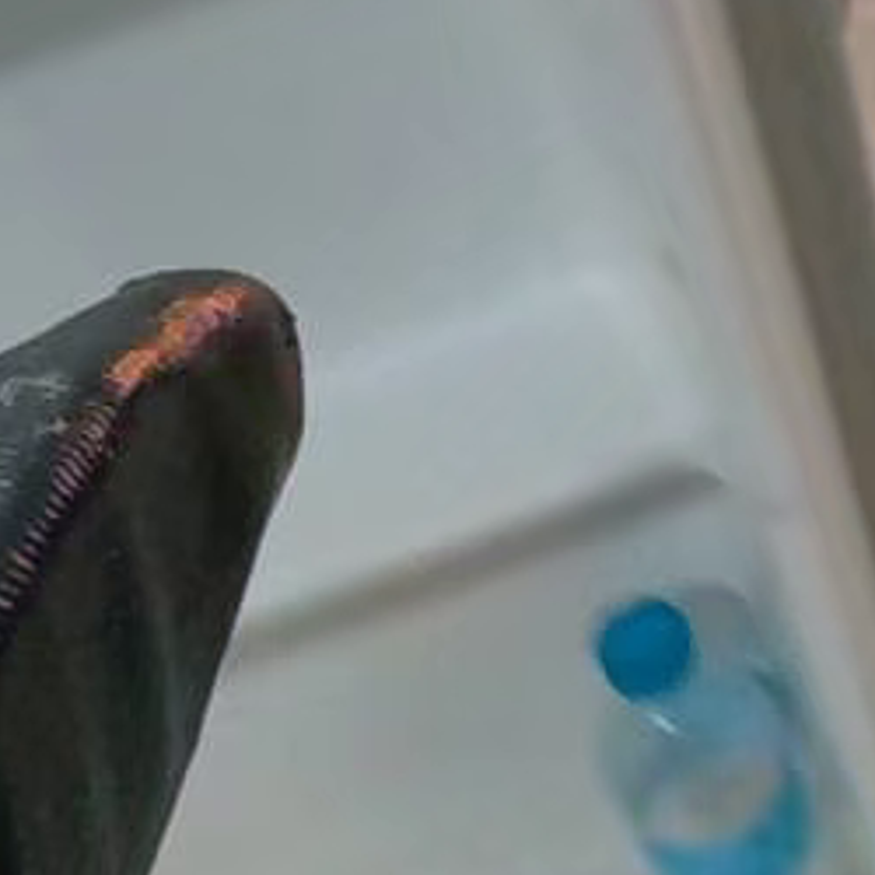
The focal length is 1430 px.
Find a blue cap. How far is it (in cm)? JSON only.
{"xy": [645, 642], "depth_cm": 41.3}
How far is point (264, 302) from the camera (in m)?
0.10
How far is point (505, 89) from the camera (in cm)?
32.5
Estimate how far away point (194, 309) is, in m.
0.09
